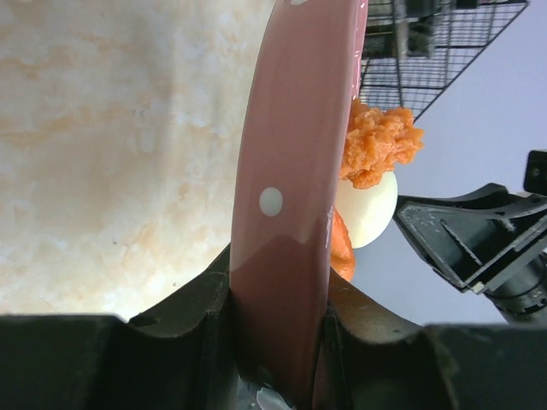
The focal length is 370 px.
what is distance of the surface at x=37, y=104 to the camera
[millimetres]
approximately 187 millimetres

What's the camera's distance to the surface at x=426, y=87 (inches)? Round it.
approximately 20 inches

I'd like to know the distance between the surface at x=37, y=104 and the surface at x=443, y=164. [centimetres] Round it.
approximately 72 centimetres

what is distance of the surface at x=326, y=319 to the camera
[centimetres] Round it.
approximately 8 centimetres

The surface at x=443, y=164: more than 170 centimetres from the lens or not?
no

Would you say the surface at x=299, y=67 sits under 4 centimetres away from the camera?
no

